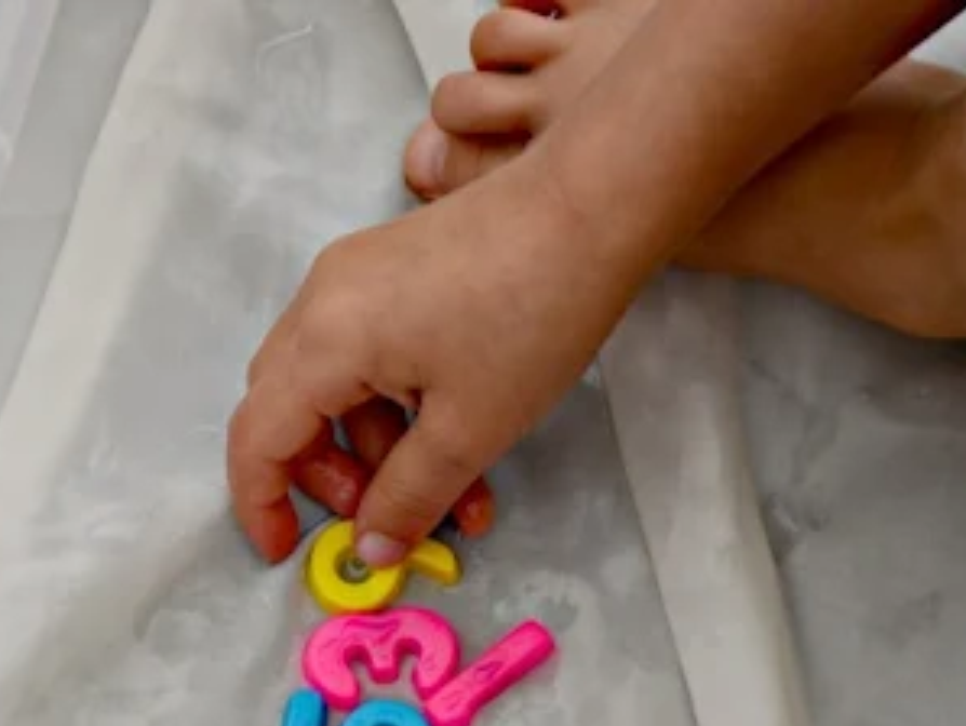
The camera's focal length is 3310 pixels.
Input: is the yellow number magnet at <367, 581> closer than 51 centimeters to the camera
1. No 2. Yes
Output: 1
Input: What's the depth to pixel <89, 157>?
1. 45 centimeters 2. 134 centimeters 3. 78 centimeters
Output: 3
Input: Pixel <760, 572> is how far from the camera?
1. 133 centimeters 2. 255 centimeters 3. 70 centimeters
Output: 3
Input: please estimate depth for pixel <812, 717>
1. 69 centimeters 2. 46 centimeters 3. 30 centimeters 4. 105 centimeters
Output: 1
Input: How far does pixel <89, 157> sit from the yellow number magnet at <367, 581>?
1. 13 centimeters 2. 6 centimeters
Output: 1
